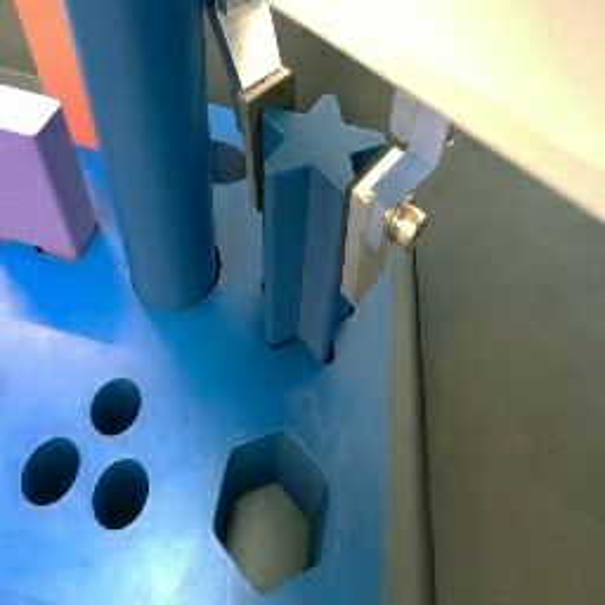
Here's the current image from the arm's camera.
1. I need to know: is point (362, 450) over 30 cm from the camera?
No
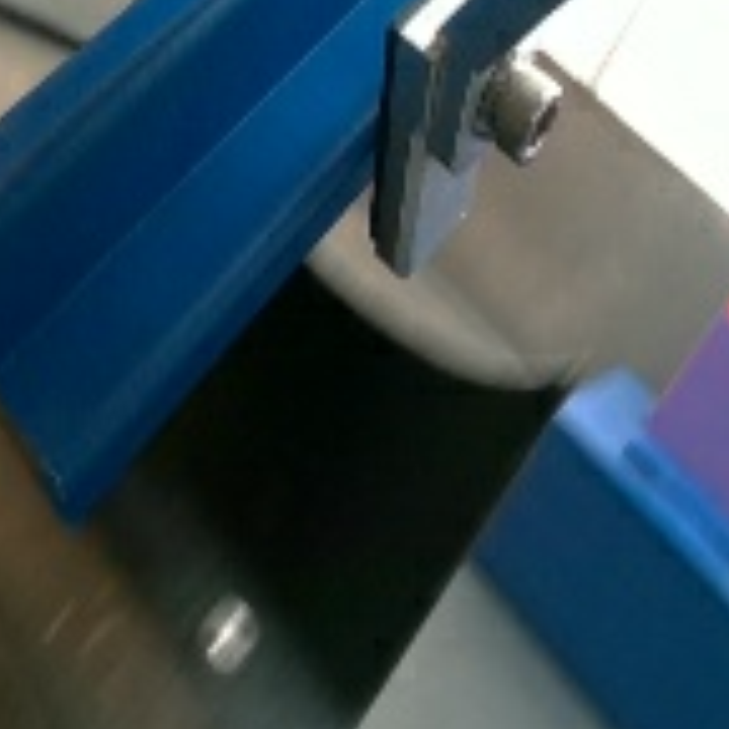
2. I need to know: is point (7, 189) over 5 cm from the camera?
Yes
